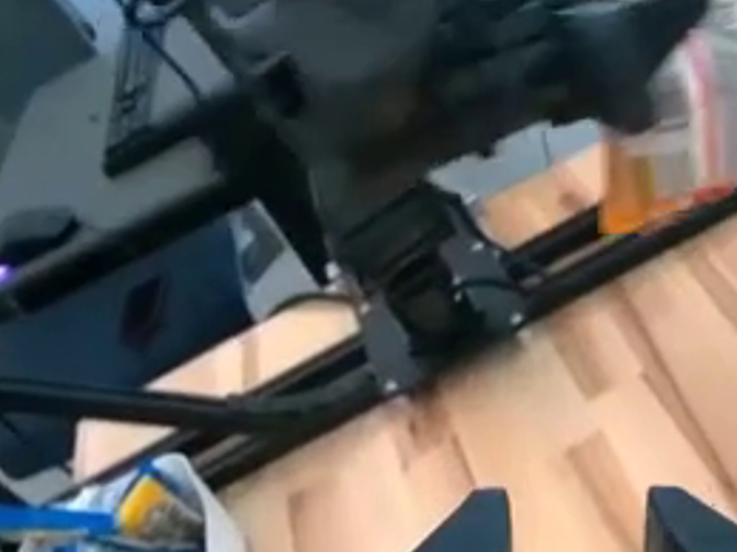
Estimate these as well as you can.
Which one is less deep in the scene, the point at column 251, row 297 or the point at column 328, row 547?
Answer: The point at column 328, row 547.
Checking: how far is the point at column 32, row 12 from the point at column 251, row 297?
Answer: Approx. 59.8 cm.
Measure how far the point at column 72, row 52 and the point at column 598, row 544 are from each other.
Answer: Approx. 144.5 cm.
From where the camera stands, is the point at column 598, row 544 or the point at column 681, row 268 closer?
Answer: The point at column 598, row 544.
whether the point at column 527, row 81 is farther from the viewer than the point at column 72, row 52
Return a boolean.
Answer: False
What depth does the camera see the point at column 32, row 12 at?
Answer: Approx. 169.9 cm.
